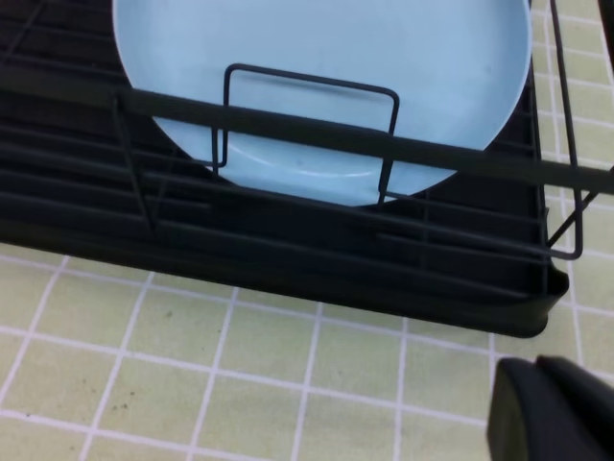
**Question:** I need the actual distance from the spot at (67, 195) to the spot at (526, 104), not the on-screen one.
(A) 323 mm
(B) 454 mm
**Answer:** A

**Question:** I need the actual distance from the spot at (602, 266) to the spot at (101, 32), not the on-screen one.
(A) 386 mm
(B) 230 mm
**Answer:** A

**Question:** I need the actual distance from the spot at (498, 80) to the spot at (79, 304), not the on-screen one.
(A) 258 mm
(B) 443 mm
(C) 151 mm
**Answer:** A

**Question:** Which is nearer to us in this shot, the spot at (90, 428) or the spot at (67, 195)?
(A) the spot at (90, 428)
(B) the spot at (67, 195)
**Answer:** A

